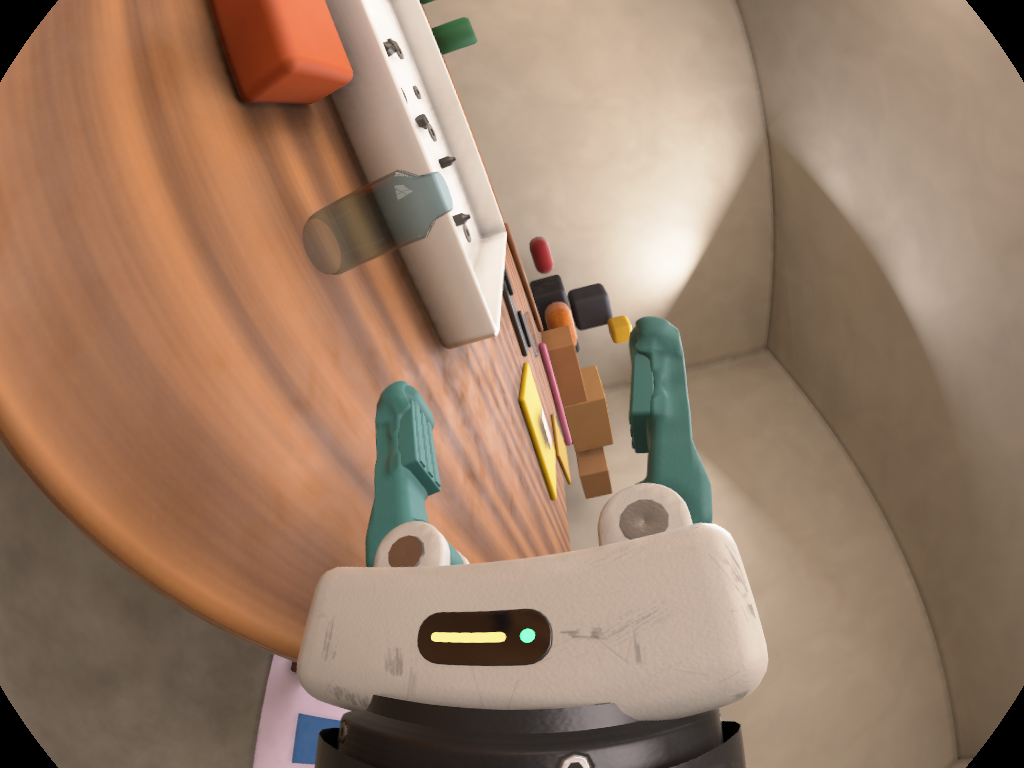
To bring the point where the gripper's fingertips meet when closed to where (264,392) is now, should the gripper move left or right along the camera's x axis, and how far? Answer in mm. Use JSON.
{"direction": "left", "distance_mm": 103}

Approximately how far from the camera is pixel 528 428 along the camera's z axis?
642mm

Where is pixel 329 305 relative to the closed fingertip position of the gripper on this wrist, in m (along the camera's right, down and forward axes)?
(-0.103, -0.039, 0.052)

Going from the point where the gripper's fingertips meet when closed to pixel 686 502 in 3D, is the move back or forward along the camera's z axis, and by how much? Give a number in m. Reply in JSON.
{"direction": "back", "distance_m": 0.061}

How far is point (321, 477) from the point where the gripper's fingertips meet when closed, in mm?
102

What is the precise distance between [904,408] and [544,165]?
2725 millimetres

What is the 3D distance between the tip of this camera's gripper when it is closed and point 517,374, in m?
0.565

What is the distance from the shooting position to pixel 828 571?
1322 mm

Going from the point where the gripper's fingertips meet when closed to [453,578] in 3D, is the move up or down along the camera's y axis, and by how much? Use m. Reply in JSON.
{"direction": "down", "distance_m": 0.033}

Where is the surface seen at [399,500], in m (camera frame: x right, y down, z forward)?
(-0.029, 0.030, 0.085)

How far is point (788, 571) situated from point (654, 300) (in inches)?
86.08

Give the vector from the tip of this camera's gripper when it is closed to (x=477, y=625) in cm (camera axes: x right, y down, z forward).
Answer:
(-0.9, 3.6, -8.3)

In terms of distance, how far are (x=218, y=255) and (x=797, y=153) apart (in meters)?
2.877

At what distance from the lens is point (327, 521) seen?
13.6 cm

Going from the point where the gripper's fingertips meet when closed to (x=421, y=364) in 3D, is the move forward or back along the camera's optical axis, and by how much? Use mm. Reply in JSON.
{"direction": "forward", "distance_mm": 155}

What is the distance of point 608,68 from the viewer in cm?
159.2

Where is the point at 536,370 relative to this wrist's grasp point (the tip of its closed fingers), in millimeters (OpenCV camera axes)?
(64, -34, 874)

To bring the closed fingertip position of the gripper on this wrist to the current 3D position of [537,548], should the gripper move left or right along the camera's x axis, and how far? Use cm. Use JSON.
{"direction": "right", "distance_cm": 3.5}

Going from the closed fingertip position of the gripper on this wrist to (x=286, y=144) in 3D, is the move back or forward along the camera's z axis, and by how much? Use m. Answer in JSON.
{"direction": "forward", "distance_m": 0.020}

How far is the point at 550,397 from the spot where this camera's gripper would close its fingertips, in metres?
1.084
